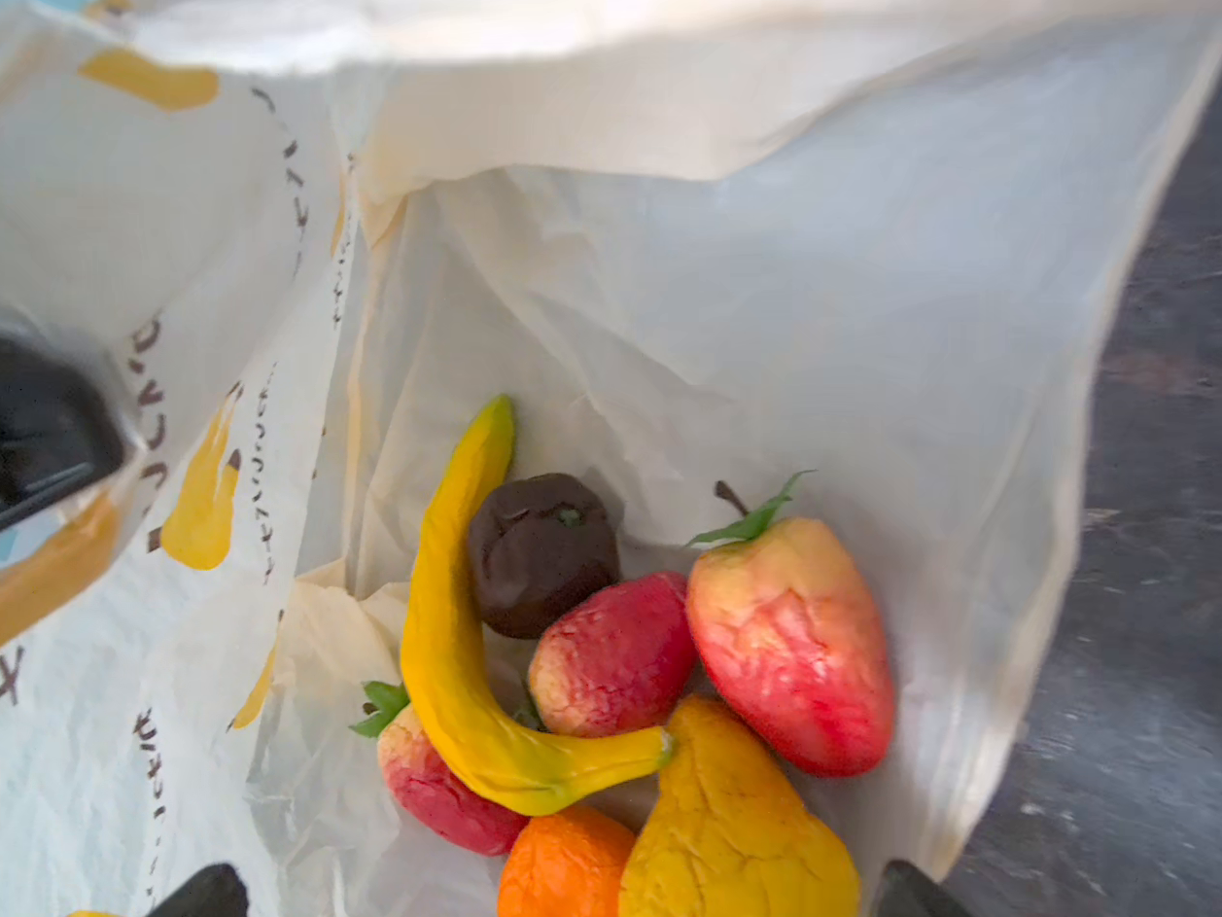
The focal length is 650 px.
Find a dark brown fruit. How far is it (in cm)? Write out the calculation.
Location: (541, 549)
Endpoints: (473, 594), (603, 502)
Apparent size = √((603 - 473)² + (594 - 502)²) = 159 px
Real size ≈ 6.1 cm
Distance from the camera = focal length · real size / apparent size = 650 · 6.1 / 159 = 24.9 cm
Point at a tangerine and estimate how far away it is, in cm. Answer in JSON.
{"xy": [564, 909], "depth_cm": 22.0}
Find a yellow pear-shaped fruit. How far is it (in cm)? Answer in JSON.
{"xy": [739, 879], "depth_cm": 17.6}
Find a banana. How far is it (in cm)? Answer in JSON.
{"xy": [450, 667], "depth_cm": 24.5}
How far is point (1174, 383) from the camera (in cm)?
18.2
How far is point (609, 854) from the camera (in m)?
0.223
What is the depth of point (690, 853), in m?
0.184
